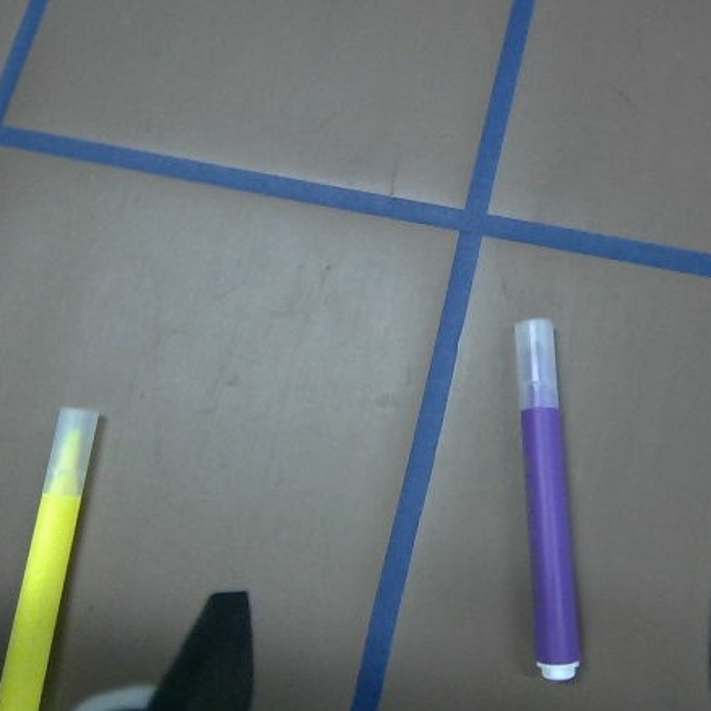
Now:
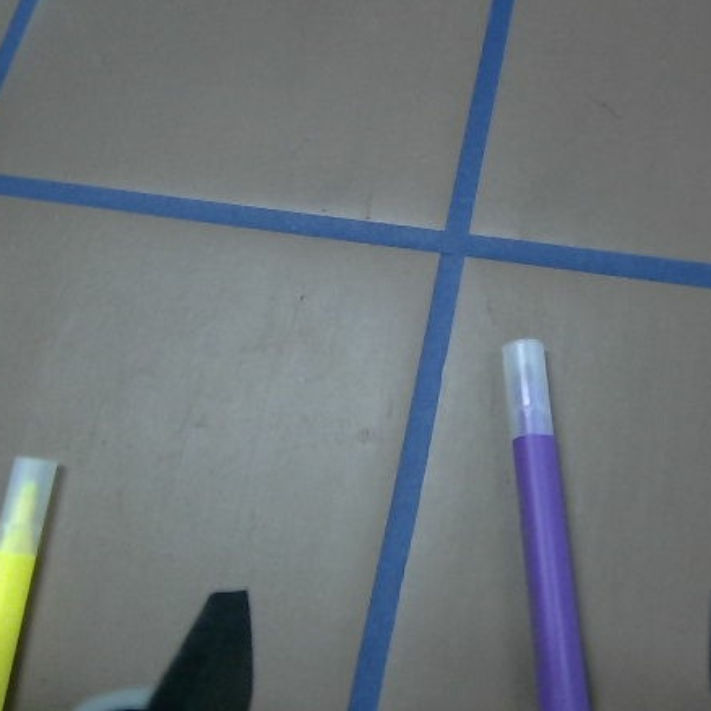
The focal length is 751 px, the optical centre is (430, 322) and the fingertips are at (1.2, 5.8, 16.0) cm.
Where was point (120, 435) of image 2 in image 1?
[158, 390]
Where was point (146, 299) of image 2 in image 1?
[180, 261]
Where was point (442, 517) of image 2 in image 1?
[454, 476]
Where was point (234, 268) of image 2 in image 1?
[264, 236]
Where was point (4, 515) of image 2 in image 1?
[51, 461]
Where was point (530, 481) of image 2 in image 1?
[535, 449]
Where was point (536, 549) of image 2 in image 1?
[539, 511]
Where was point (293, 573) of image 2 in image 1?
[317, 522]
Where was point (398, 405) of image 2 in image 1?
[416, 373]
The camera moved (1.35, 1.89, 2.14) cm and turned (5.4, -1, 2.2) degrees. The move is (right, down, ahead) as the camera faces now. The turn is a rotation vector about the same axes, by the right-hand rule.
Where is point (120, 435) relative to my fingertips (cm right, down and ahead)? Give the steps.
Same point in image 1: (158, 390)
Lens distortion: small
Without the rotation = (158, 390) rotated by (-5.4, 1, -2.2) degrees = (173, 472)
Disparity in x = 173 - 120 = 53 px
Pixels from centre = 173 - 430 = -257 px
Depth = (focal length * move right - pixels from centre * move ahead) / disparity = (751 * 1.35 - (-257) * 2.14) / 53 = (1013.85 - (-549.98)) / 53 = 1563.83 / 53 = 29.5 cm
Right of the camera = (x - centre x) * depth / focal length = (120 - 430) * 29.5 / 751 = -12.2 cm
Down from the camera = (y - centre y) * depth / focal length = (435 - 322) * 29.5 / 751 = 4.4 cm
From the fingertips = (right, down, depth) - fingertips = (-12.2, 4.4, 29.5) - (1.2, 5.8, 16.0) = (-13.4, -1.4, 13.5) cm
Would closing now pinch that exact spot? no
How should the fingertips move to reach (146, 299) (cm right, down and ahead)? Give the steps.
Same point in image 1: (180, 261)
Lens distortion: small
Without the rotation = (180, 261) rotated by (-5.4, 1, -2.2) degrees = (194, 341)
Disparity in x = 194 - 146 = 48 px
Pixels from centre = 194 - 430 = -236 px
Depth = (focal length * move right - pixels from centre * move ahead) / disparity = (751 * 1.35 - (-236) * 2.14) / 48 = (1013.85 - (-505.04)) / 48 = 1518.89 / 48 = 31.6 cm
Right of the camera = (x - centre x) * depth / focal length = (146 - 430) * 31.6 / 751 = -11.9 cm
Down from the camera = (y - centre y) * depth / focal length = (299 - 322) * 31.6 / 751 = -1.0 cm
From the fingertips = (right, down, depth) - fingertips = (-11.9, -1.0, 31.6) - (1.2, 5.8, 16.0) = (-13.1, -6.8, 15.6) cm
Would closing now pinch that exact spot? no
